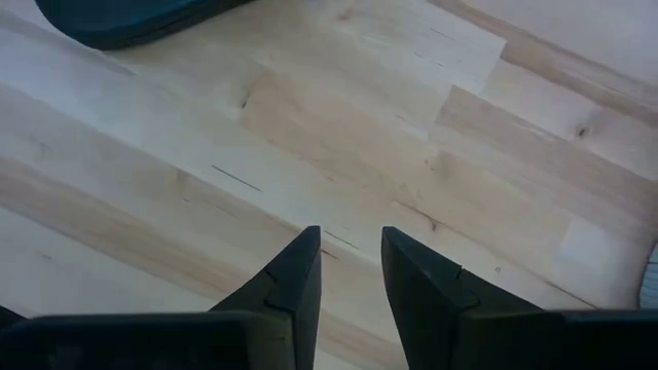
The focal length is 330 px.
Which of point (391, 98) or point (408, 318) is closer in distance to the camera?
point (408, 318)

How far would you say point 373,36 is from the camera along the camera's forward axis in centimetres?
22.8

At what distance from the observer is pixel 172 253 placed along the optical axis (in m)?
0.232

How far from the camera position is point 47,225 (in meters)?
0.234

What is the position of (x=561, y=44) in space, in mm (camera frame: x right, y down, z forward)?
(159, -94, 225)

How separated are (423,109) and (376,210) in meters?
0.075

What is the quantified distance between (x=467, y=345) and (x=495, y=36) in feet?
0.752

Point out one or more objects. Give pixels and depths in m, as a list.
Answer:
- dark slide (122, 19): 0.218 m

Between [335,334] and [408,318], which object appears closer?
[408,318]

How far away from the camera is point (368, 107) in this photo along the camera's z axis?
228 millimetres

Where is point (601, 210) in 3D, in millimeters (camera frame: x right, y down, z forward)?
(185, 18, 224)

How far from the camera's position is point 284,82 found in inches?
9.03

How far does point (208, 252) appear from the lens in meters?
0.231

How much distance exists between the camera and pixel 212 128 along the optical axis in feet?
0.757

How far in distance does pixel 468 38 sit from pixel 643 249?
0.604 ft

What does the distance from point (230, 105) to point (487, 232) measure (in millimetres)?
195

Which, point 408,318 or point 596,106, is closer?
point 408,318

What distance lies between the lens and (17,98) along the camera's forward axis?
234 millimetres
